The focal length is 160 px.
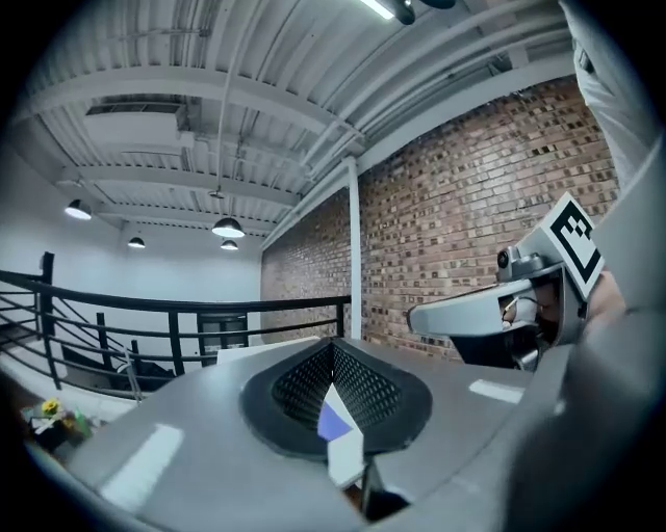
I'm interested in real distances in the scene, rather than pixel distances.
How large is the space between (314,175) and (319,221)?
0.712 m

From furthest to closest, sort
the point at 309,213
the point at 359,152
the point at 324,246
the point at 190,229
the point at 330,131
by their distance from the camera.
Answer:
the point at 190,229, the point at 309,213, the point at 324,246, the point at 359,152, the point at 330,131

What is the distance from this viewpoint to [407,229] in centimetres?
122.6

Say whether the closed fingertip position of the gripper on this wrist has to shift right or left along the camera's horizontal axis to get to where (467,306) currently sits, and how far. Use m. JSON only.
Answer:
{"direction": "right", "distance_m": 0.083}

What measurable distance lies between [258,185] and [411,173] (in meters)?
2.685

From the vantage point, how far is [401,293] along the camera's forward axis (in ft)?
4.063

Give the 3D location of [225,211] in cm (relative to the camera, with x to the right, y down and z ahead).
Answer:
(-293.4, -139.0, 365.7)

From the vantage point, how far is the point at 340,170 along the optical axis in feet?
5.802

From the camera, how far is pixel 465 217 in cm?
85.0

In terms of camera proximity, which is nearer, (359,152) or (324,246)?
(359,152)

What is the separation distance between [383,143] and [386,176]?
0.434 m

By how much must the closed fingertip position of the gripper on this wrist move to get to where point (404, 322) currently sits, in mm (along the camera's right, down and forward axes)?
(572, 443, 1073)

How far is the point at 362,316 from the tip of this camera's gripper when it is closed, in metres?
1.571

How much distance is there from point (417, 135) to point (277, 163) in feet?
6.556

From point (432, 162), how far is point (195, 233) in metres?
6.352

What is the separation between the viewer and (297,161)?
1.929m

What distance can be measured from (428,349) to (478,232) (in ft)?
2.951

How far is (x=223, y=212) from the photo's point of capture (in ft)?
12.178

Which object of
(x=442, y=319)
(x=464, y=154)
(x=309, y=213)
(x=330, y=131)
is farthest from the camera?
(x=309, y=213)

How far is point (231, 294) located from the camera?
16.254 feet

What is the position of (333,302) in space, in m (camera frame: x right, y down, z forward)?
(-0.002, 0.391, 1.489)

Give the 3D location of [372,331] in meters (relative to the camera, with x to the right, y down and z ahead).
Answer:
(0.375, 0.683, 1.444)

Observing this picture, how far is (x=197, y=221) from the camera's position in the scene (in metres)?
3.398

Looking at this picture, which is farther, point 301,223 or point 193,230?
point 193,230

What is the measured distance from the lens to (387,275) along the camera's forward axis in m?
1.361

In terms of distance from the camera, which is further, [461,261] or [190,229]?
[190,229]

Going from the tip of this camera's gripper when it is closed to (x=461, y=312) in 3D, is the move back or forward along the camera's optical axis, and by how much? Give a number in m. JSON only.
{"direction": "back", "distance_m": 0.022}
